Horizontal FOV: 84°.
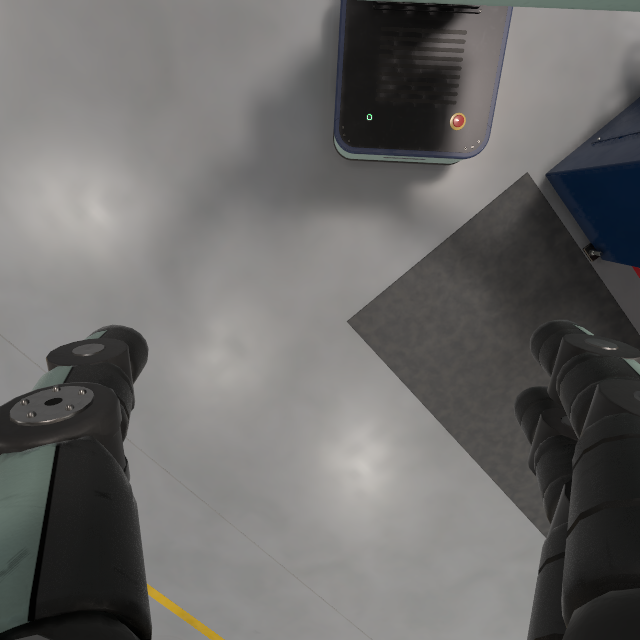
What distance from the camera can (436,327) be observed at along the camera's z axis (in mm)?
1564

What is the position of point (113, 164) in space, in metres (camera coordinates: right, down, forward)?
(-0.816, -0.614, 1.407)

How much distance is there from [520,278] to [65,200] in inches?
74.93

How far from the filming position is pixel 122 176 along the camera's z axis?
4.660ft

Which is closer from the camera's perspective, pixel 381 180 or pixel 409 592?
pixel 381 180

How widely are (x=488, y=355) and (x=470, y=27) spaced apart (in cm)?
119.6

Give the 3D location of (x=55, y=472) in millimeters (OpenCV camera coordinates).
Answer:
(-50, 29, 67)

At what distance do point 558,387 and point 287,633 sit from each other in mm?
2891

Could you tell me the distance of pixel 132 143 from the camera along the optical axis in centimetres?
138.1

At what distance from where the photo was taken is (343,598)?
2.118 m

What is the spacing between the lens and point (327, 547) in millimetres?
1997

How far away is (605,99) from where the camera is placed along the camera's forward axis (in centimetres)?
127.8

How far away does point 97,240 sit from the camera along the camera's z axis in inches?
59.21

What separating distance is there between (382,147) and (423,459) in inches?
57.02

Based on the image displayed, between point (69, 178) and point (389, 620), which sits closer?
point (69, 178)

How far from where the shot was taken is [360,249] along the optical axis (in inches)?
58.10

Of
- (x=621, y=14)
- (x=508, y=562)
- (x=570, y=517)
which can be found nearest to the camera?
(x=570, y=517)

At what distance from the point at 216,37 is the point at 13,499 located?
63.59 inches

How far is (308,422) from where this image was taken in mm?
1746

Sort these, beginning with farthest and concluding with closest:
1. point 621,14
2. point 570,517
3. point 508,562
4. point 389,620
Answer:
point 389,620, point 508,562, point 621,14, point 570,517

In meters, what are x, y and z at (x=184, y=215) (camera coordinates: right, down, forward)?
(-0.555, -0.428, 1.459)

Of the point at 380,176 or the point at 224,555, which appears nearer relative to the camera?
the point at 380,176

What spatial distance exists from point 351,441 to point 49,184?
173.2 cm
